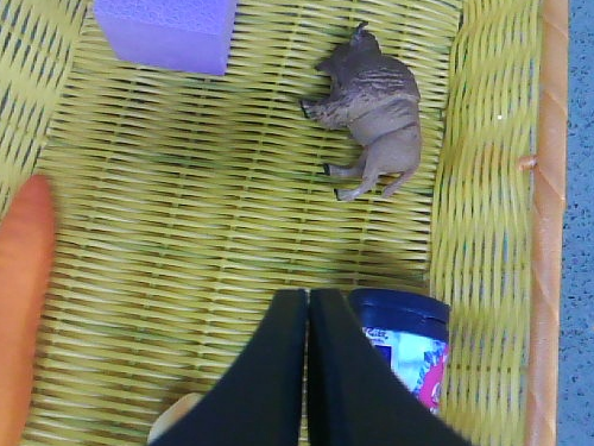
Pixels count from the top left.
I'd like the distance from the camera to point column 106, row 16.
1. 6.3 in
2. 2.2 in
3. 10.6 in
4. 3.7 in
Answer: 3
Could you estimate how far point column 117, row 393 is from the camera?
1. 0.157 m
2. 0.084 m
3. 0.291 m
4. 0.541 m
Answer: 3
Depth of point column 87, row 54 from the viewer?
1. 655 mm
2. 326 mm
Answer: 2
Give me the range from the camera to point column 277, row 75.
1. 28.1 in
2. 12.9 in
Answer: 2
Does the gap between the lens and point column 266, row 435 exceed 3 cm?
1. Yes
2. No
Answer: 1
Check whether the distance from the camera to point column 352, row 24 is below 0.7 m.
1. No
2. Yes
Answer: 2
